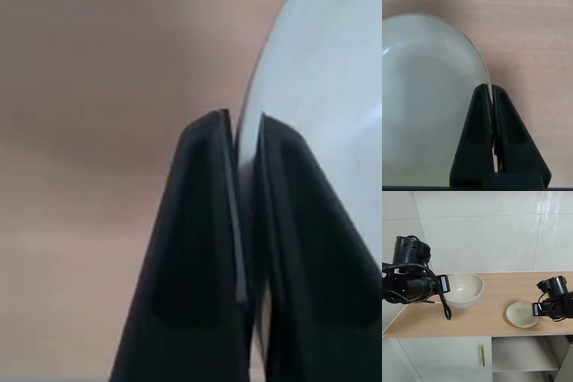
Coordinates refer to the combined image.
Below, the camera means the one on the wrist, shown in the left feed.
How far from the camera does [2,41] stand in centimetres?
33.0

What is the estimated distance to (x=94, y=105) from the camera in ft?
1.095

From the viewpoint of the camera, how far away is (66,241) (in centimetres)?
31.0

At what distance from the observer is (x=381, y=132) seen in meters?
0.176

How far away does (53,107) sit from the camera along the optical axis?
0.330 meters

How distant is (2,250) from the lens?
0.305 metres

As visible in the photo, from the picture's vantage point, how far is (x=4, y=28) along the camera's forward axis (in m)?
0.331

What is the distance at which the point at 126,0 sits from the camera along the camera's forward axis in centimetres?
34.6

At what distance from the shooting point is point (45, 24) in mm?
336
